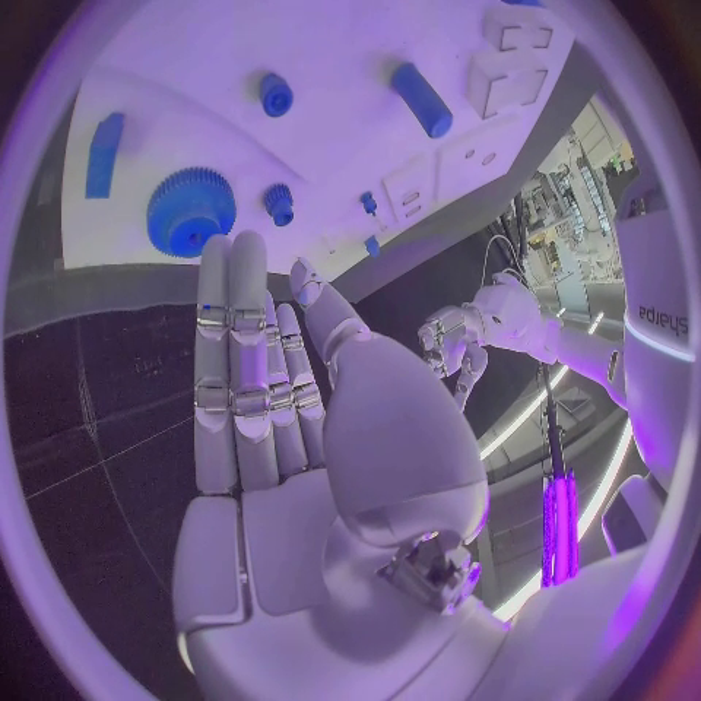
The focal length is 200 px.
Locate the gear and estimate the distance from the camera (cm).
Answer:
[190,209], 7.9 cm

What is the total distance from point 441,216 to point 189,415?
32.54 inches

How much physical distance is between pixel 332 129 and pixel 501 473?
11.804 ft

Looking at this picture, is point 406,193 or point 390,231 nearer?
point 406,193

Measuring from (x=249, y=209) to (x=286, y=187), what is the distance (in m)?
0.034

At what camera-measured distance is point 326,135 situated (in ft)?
0.299

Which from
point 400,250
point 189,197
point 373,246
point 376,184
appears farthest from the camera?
point 400,250

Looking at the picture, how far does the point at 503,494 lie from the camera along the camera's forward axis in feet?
6.619

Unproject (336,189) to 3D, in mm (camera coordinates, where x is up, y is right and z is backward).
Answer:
(122, -7, -162)

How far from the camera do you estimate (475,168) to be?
18.4 centimetres

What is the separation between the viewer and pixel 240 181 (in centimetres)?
10.4

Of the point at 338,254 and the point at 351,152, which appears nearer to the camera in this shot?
the point at 351,152

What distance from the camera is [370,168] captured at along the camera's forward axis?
152 millimetres

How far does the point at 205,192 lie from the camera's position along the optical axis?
0.082 m

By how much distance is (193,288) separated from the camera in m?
0.181

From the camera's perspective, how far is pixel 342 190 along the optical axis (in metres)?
0.167

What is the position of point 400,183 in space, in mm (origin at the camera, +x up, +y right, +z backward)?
(143, 61, -177)

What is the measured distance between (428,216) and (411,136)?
0.207 m
